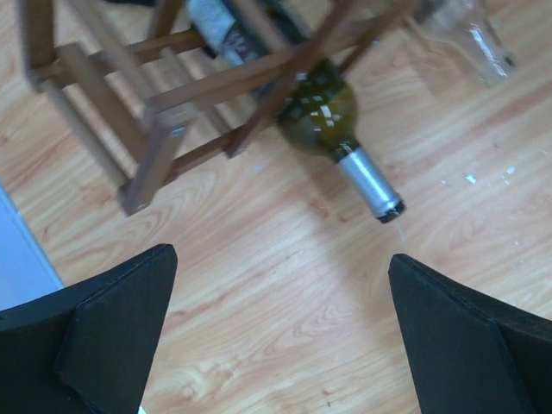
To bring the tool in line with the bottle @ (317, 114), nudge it right.
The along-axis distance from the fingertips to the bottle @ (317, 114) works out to 17.9 cm.
